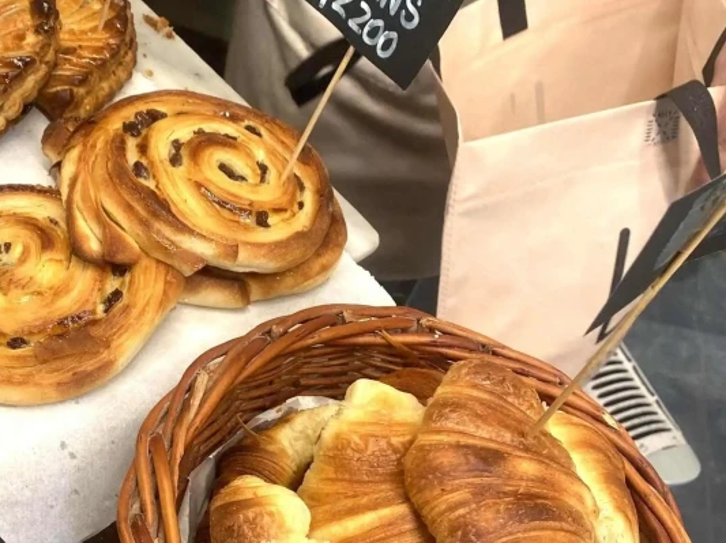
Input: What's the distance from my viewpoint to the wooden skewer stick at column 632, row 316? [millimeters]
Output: 467
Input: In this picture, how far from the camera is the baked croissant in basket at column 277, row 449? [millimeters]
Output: 534
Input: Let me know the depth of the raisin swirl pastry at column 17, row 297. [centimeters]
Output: 56.1
